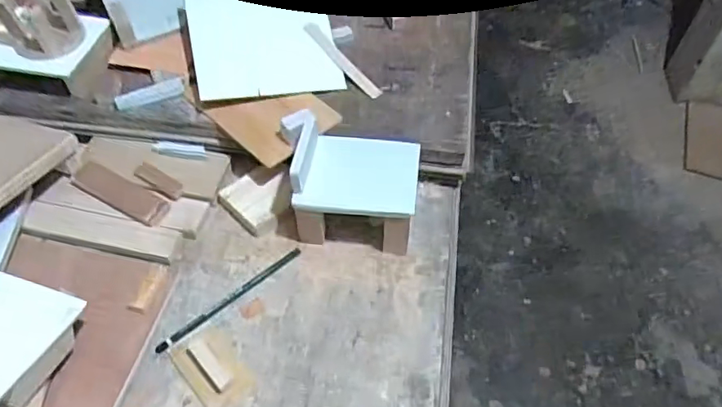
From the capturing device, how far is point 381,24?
0.699m

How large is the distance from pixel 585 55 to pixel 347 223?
1801 millimetres

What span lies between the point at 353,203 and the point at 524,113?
1.434 m

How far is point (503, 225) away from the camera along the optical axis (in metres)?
1.539

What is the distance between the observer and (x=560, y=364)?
129.4cm

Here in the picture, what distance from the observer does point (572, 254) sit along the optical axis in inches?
58.22

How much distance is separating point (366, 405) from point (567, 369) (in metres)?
0.978

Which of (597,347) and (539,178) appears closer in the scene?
(597,347)

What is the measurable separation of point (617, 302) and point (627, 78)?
95.7cm

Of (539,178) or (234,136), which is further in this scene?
(539,178)

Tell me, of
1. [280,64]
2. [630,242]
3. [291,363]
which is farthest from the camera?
[630,242]

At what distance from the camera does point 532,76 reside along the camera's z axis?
1952 millimetres

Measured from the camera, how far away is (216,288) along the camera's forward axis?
530 mm

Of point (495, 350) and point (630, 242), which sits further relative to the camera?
point (630, 242)

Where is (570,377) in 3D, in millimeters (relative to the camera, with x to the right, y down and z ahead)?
(495, 410, 1276)

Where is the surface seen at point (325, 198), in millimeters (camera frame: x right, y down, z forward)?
(-34, -5, 520)

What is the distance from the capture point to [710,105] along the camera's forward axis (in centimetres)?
177.4

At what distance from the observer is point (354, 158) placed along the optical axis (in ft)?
1.824

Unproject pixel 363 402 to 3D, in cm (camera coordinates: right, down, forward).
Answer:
(0.2, 17.3, 46.9)

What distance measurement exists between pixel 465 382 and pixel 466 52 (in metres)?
0.853

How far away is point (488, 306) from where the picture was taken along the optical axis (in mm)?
1380

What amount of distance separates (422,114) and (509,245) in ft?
3.196

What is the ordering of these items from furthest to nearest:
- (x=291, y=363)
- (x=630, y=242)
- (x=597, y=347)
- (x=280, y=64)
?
(x=630, y=242)
(x=597, y=347)
(x=280, y=64)
(x=291, y=363)
